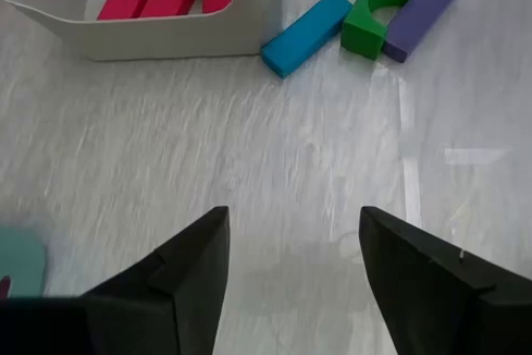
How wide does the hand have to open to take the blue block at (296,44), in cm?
approximately 2.7cm

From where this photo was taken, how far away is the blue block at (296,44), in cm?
approximately 26.5cm

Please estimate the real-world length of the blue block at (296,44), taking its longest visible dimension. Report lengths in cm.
approximately 7.9cm

